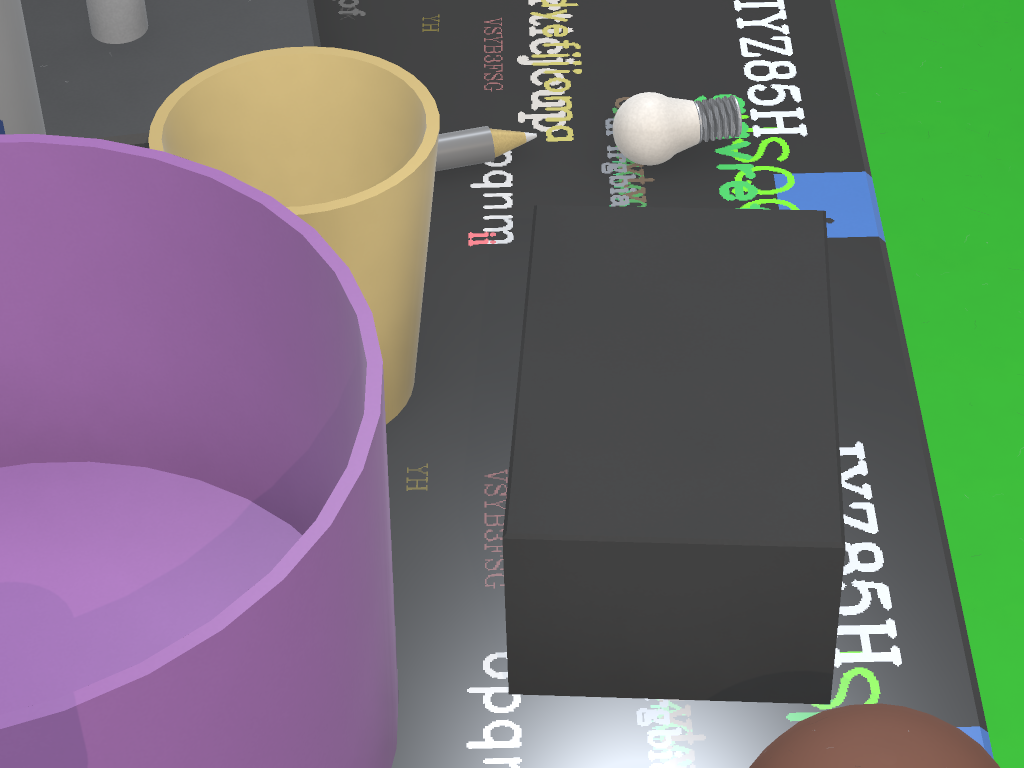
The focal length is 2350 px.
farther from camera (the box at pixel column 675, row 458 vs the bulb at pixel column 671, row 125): The bulb
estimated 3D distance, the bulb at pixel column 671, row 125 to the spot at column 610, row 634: 19.1 centimeters
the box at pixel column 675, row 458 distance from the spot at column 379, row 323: 9.0 centimeters
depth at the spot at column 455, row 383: 58.1 centimeters
